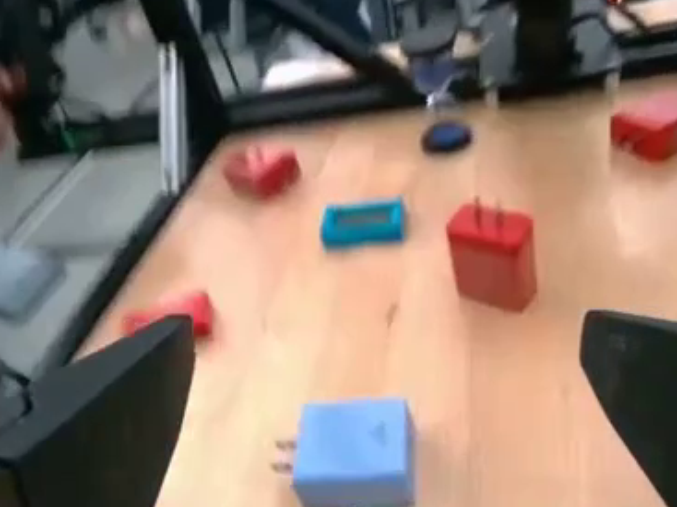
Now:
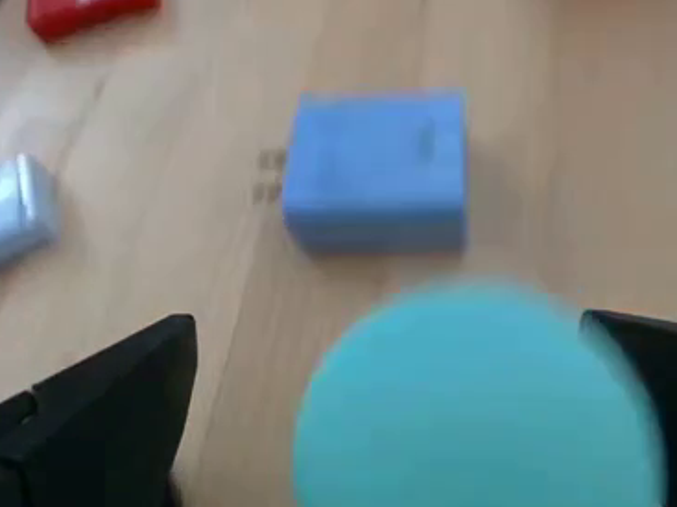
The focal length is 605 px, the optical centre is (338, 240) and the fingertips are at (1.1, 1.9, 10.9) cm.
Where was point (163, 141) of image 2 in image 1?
[212, 431]
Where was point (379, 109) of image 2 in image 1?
[354, 410]
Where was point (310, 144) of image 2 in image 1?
[311, 431]
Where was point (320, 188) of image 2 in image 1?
[316, 462]
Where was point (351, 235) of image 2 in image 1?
[336, 494]
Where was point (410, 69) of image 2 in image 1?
[377, 380]
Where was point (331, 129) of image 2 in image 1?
[324, 421]
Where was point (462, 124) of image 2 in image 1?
[407, 418]
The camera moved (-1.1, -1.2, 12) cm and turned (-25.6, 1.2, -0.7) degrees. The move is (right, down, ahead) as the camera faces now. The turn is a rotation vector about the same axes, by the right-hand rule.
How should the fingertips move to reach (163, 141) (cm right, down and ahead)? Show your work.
Same point in image 1: (212, 431)
Lens distortion: small
With the camera's turn undone = (212, 431) rotated by (25.6, -1.2, 0.7) degrees = (203, 153)
Shift in x = 203 - 163 = 40 px
Pixels from centre = 203 - 338 = -135 px
Depth = (focal length * move right - pixels from centre * move ahead) / shift = (605 * (-1.1) - (-135) * 12) / 40 = (-665.5 - (-1620)) / 40 = 954.5 / 40 = 23.9 cm
Right of the camera = (x - centre x) * depth / focal length = (163 - 338) * 23.9 / 605 = -6.9 cm
Down from the camera = (y - centre y) * depth / focal length = (141 - 240) * 23.9 / 605 = -3.9 cm
From the fingertips = (right, down, depth) - fingertips = (-6.9, -3.9, 23.9) - (1.1, 1.9, 10.9) = (-8.0, -5.8, 13.0) cm
Between the fingers? no
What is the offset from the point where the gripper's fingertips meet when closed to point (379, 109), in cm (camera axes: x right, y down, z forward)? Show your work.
Same point in image 1: (354, 410)
Lens distortion: small
With the camera's turn undone = (354, 410) rotated by (25.6, -1.2, 0.7) degrees = (341, 134)
Shift in x = 341 - 379 = -38 px
Pixels from centre = 341 - 338 = 3 px
Depth = (focal length * move right - pixels from centre * move ahead) / shift = (605 * (-1.1) - 3 * 12) / (-38) = (-665.5 - 36) / (-38) = -701.5 / (-38) = 18.5 cm
Right of the camera = (x - centre x) * depth / focal length = (379 - 338) * 18.5 / 605 = 1.3 cm
Down from the camera = (y - centre y) * depth / focal length = (109 - 240) * 18.5 / 605 = -4.0 cm
From the fingertips = (right, down, depth) - fingertips = (1.3, -4.0, 18.5) - (1.1, 1.9, 10.9) = (0.2, -5.9, 7.6) cm
Between the fingers? no
